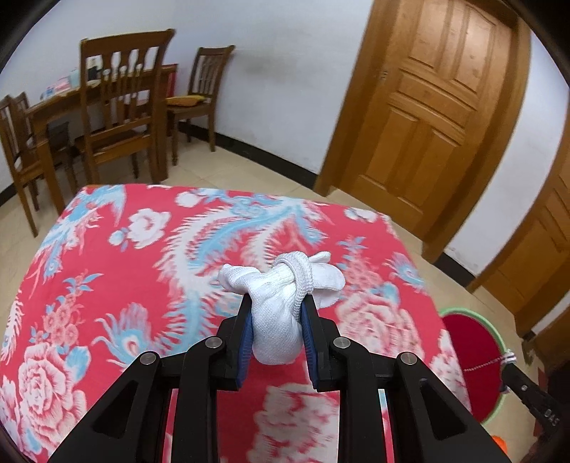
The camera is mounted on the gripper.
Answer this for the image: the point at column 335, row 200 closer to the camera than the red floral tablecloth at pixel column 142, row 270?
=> No.
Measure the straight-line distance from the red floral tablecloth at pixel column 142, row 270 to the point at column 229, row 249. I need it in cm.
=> 10.3 cm.
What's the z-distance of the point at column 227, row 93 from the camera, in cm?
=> 141.6 cm.
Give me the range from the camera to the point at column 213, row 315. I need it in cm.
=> 18.9 cm.
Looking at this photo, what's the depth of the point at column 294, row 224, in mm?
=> 308 mm.
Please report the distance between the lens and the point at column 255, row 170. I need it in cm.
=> 156.9 cm.
